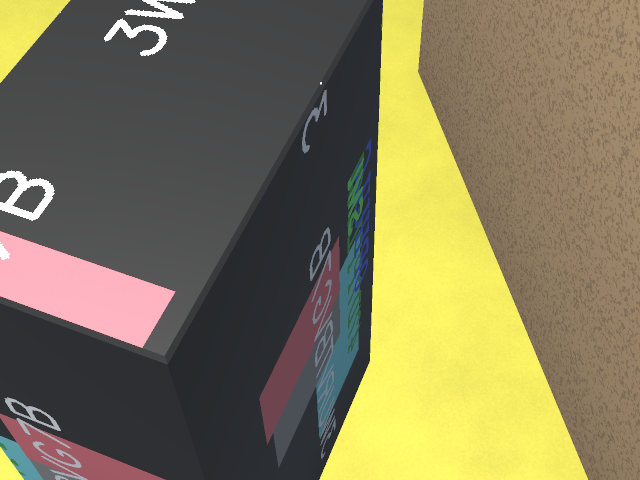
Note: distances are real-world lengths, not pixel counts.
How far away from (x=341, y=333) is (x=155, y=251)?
115 mm

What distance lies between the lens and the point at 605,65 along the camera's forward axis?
0.227m

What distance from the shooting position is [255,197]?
0.523 ft

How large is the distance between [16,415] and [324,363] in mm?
86

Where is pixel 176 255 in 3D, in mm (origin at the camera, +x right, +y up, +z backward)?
(-23, -3, -153)

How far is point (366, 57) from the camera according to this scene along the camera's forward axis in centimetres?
19.8

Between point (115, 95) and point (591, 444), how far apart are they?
0.187 m

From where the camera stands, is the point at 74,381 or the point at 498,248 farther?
the point at 498,248

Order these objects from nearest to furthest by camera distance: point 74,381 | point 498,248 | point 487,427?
point 74,381 → point 487,427 → point 498,248

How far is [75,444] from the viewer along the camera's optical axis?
0.635 ft

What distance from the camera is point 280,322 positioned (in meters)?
0.196

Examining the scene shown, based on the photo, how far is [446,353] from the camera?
0.324m

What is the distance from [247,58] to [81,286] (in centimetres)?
5.7

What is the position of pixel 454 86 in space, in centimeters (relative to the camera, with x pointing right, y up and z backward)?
(5.1, 5.8, -35.5)

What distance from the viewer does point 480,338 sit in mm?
327

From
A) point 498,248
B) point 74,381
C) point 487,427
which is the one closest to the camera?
point 74,381

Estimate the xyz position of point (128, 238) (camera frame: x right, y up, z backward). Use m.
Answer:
(-0.031, 0.000, -0.155)

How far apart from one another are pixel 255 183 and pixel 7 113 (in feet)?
0.162

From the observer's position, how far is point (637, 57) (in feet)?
0.691

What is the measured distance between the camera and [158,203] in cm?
15.9

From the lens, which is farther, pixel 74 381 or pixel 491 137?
pixel 491 137

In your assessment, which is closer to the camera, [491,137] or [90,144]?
[90,144]
